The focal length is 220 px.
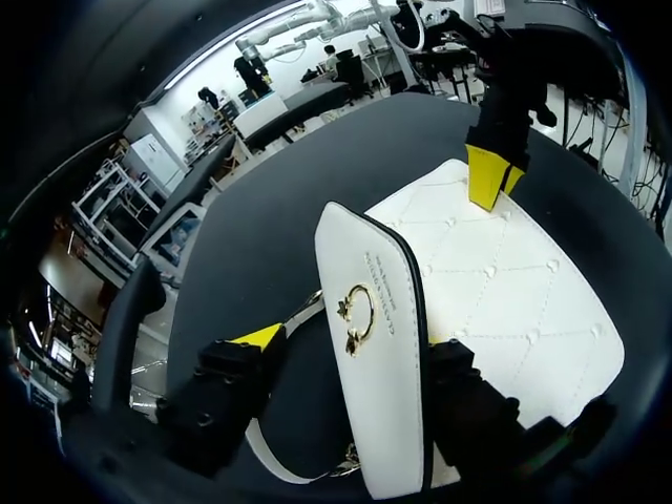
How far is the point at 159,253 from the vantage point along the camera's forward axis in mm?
1290

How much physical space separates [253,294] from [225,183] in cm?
454.5

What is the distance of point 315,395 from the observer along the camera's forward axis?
0.500 feet

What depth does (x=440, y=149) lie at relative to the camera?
0.273 m

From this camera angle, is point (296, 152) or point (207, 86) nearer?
point (296, 152)

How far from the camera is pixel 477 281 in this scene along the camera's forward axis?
10.2 cm

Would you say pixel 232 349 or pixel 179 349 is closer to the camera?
pixel 232 349

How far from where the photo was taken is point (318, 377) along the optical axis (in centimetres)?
16.2

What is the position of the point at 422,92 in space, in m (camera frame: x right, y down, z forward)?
(0.750, -1.353, 1.464)

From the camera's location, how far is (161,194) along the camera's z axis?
125.71 inches

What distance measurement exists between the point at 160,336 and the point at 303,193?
5.214 feet

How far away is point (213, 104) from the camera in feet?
11.542

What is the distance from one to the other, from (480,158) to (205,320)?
362 mm

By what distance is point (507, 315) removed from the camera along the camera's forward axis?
0.275 ft

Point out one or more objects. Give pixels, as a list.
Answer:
- gold ring clasp (357, 308)

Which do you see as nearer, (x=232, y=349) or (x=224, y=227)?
(x=232, y=349)

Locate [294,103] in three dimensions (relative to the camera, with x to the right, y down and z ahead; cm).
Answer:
(-28.6, -101.4, 128.5)

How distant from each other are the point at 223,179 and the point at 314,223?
4.981 meters
